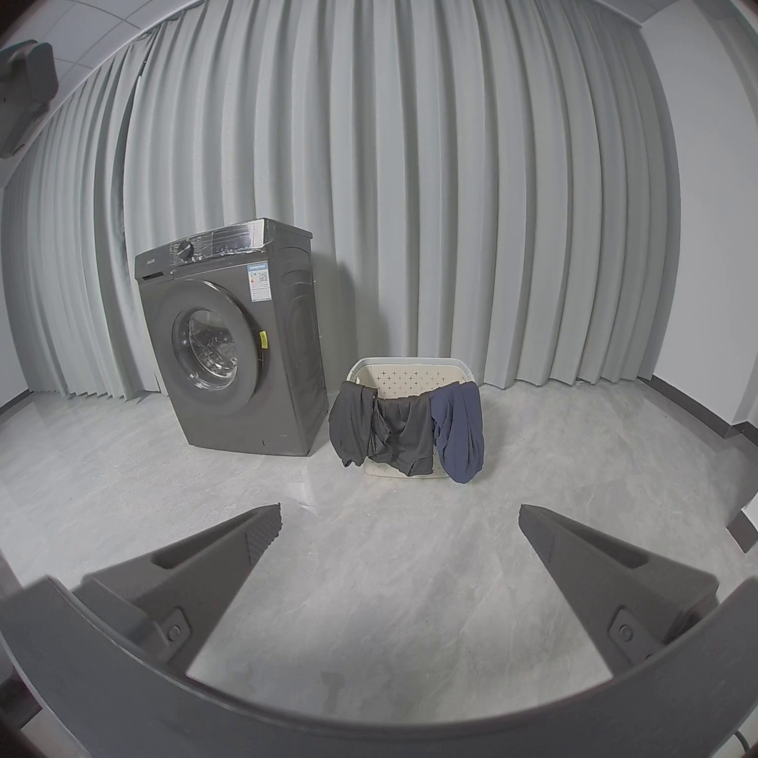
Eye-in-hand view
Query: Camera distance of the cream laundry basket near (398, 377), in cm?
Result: Depth: 95.5 cm.
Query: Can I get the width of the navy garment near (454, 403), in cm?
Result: It measures about 14.1 cm.
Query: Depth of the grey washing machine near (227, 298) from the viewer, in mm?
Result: Depth: 643 mm.
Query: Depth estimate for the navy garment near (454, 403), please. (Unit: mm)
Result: The depth is 674 mm.
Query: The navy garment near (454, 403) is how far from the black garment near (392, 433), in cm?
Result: Just about 19.5 cm.
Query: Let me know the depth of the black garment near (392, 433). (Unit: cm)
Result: Somewhere near 72.3 cm.
